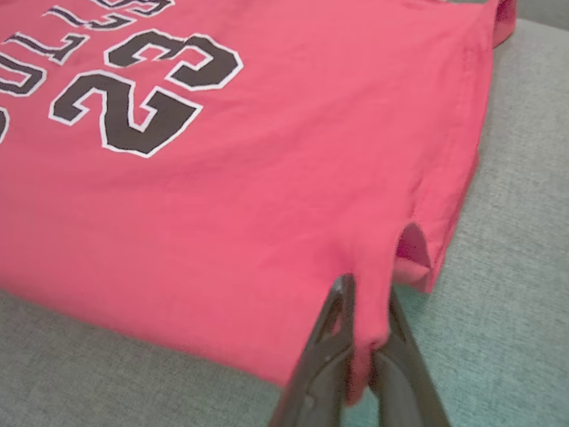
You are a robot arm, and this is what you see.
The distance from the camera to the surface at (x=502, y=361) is 128 millimetres.
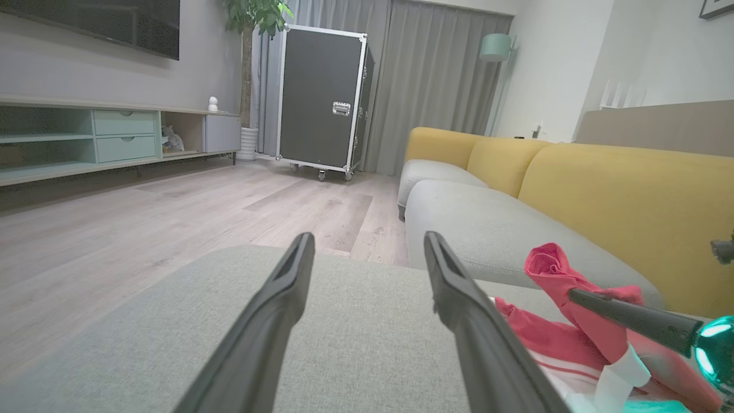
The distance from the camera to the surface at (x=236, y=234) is 1326 millimetres.
